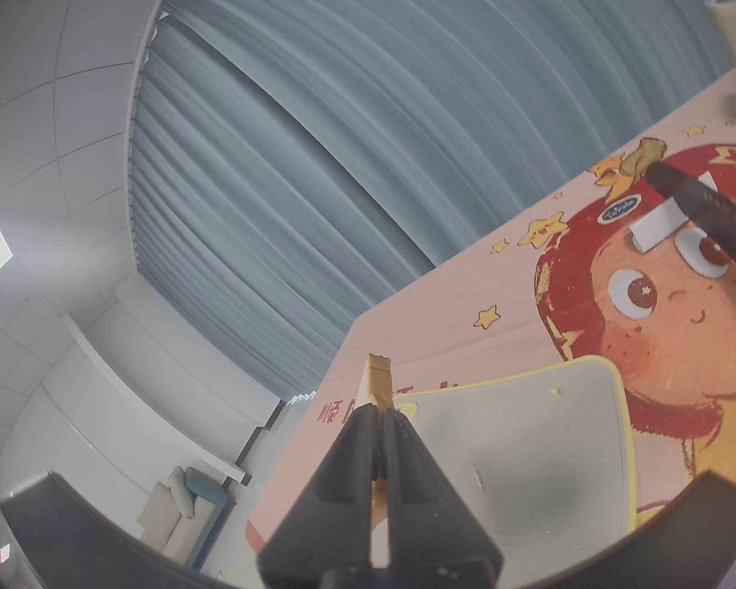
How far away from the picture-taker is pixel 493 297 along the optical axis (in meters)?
0.29

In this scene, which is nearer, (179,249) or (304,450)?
(304,450)

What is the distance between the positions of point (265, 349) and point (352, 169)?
199.2 centimetres

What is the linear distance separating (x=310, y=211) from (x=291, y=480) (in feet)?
3.48

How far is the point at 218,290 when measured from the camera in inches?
75.55

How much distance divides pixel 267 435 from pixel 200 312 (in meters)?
1.82

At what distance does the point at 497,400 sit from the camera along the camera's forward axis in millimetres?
180

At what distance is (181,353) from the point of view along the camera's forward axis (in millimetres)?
2630

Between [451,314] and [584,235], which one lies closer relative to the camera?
[584,235]

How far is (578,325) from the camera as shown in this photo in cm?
16.2

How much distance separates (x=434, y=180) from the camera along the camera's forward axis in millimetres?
825

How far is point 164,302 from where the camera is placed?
2.65 metres

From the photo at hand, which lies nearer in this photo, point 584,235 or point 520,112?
point 584,235

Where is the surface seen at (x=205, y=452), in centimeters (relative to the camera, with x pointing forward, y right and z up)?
(207.3, -182.8, -175.2)

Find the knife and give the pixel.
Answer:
(708,210)

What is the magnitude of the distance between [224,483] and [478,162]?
3.97m

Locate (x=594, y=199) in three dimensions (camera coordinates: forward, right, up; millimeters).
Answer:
(231, 312, 131)

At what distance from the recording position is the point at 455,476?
15.6 centimetres
